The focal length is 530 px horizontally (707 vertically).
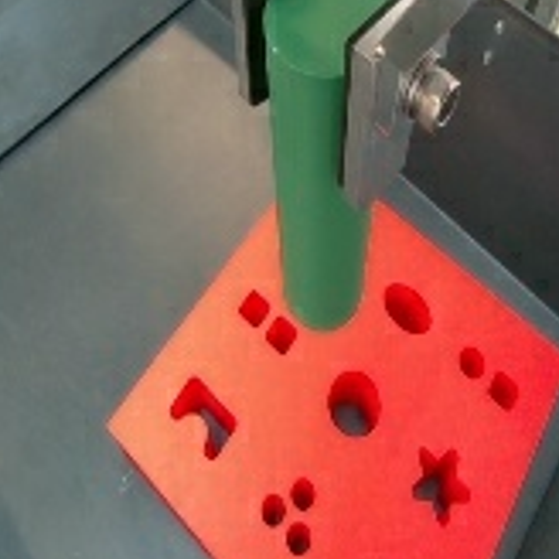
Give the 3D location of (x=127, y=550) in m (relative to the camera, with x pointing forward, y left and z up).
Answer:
(0.380, 0.104, -0.140)

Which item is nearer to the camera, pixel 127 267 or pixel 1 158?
pixel 127 267

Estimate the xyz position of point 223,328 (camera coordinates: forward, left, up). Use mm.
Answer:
(385, 40, -26)

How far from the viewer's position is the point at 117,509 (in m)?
0.389

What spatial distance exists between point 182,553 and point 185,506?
5.3 cm

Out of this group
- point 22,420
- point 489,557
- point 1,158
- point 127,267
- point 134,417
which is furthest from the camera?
point 1,158

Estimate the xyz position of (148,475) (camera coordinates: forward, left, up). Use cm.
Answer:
(34.9, 8.3, -9.3)

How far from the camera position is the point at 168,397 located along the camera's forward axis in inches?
14.45

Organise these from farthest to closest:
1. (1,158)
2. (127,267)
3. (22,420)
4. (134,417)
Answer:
1. (1,158)
2. (127,267)
3. (22,420)
4. (134,417)

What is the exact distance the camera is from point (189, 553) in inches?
14.92

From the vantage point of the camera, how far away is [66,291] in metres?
0.452

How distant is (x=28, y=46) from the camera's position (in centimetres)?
50.3

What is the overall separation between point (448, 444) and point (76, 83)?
1.403 feet

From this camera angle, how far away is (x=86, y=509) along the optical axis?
1.278 ft

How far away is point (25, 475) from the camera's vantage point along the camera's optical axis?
398mm

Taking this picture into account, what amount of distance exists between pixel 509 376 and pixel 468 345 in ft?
0.102

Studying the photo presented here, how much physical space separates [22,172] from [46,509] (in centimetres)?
23.7

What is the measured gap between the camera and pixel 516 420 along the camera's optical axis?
1.182 feet

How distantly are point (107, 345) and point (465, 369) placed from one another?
27.9cm

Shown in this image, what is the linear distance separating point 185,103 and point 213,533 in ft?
1.048

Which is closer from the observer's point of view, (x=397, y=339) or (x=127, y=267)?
(x=397, y=339)

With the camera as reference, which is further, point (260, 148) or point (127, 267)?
point (260, 148)

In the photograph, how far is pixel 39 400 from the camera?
16.49 inches
